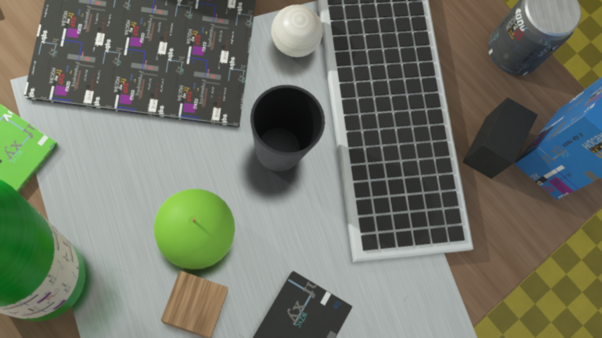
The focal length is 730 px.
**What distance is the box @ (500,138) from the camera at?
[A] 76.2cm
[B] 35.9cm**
A

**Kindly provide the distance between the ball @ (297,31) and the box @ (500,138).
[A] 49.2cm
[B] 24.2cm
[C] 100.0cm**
B

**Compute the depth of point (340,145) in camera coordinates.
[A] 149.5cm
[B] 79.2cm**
B

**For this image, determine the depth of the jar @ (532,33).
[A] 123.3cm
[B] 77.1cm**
B

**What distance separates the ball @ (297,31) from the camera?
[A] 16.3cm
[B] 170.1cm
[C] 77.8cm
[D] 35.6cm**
C

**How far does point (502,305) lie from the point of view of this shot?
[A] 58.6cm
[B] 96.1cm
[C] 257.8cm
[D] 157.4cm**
D

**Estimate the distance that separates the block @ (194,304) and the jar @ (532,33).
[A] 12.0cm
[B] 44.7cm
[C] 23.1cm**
B

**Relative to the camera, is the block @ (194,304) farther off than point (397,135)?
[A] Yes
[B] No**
B

